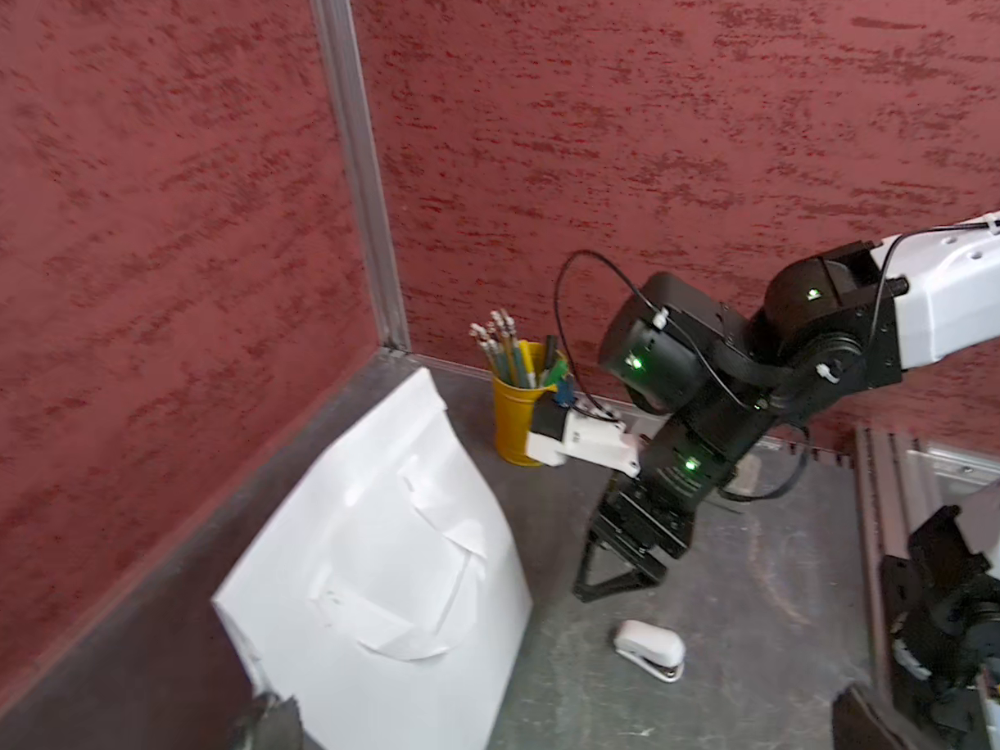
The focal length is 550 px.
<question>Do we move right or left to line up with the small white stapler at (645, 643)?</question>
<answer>Right</answer>
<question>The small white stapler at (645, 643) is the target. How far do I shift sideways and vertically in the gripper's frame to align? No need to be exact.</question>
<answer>Right by 8 cm, then down by 31 cm</answer>
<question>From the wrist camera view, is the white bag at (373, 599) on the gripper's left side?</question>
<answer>Yes</answer>
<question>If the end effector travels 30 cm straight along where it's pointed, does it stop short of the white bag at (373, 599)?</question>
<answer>No</answer>
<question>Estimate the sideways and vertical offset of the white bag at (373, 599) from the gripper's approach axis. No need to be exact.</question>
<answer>Left by 12 cm, then down by 18 cm</answer>
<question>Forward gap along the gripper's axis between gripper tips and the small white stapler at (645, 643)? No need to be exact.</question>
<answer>~29 cm</answer>
